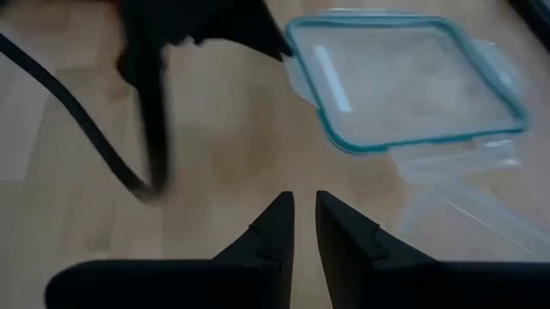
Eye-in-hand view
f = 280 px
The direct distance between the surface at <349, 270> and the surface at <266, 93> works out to 10 inches.
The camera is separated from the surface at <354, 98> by 12 inches.
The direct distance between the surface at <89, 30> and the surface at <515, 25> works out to 22 inches.
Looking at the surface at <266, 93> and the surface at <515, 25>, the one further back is the surface at <515, 25>.
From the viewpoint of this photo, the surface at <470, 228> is 10 inches away.
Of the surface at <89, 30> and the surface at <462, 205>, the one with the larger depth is the surface at <89, 30>.
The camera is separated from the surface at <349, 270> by 3 inches.
